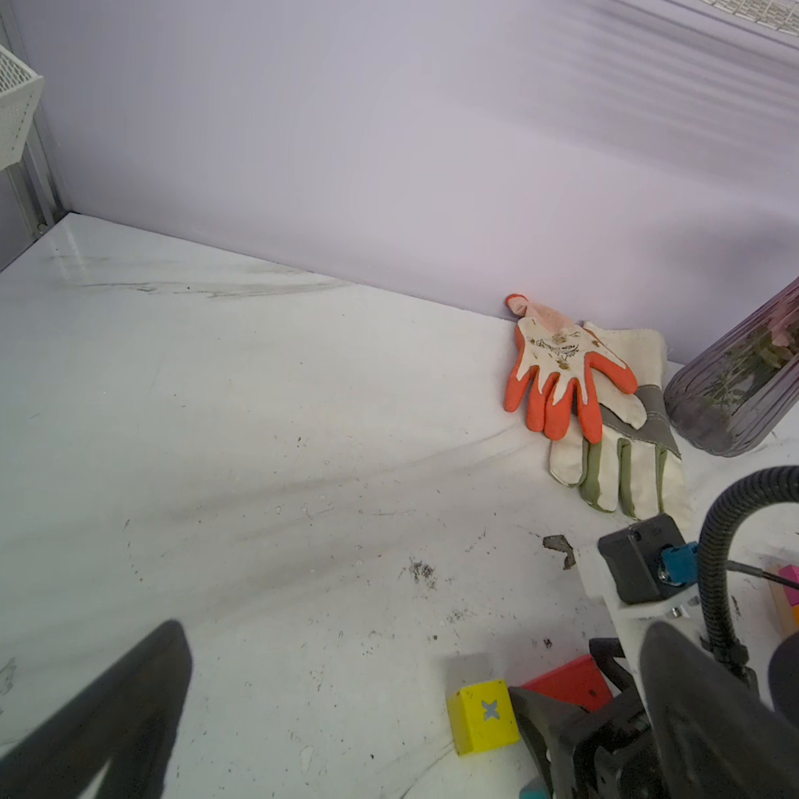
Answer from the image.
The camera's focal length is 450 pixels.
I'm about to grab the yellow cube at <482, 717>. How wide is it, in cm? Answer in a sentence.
The true width of the yellow cube at <482, 717> is 3.7 cm.
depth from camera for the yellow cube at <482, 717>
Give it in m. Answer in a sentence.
From the lens, the yellow cube at <482, 717> is about 0.253 m away.
